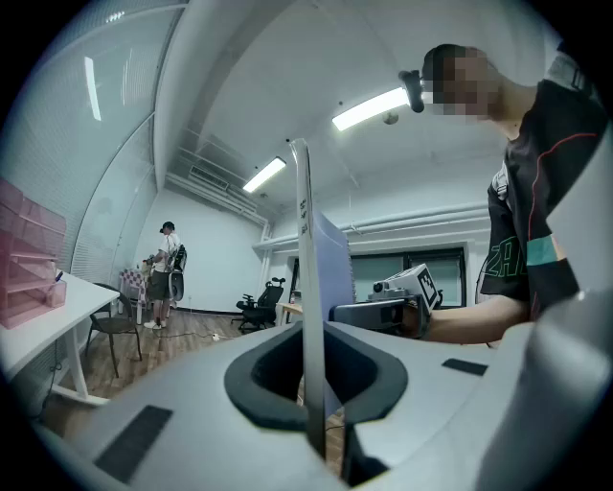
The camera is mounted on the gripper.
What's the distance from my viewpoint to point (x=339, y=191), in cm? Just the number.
305.6

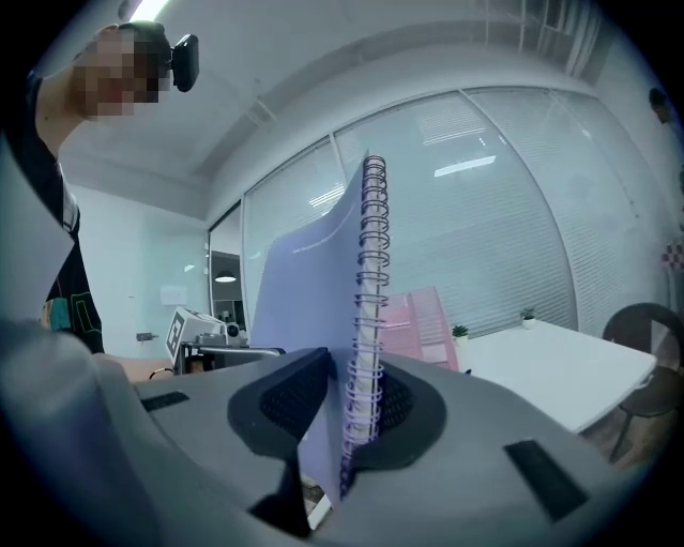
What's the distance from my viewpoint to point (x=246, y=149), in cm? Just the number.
168.2

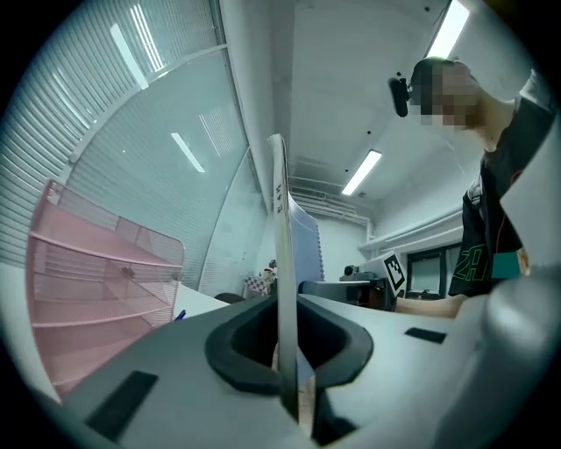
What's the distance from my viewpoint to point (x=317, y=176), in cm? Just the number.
324.5

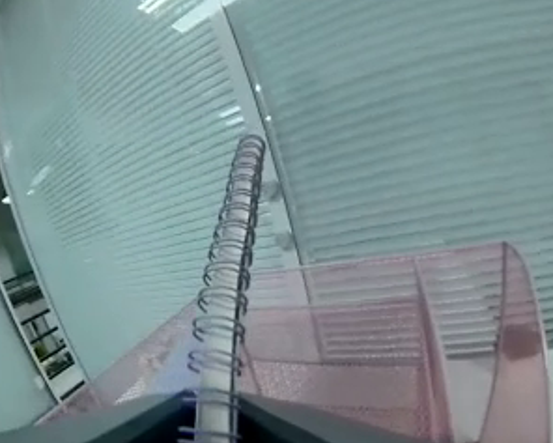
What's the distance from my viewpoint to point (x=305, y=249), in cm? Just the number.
55.0

